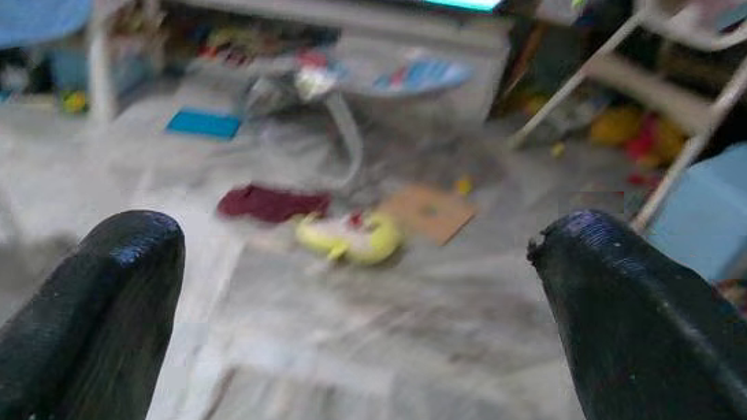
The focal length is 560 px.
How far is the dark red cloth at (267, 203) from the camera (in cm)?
141.9
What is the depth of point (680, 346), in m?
0.07
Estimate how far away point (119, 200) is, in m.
1.38
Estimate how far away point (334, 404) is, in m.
0.97
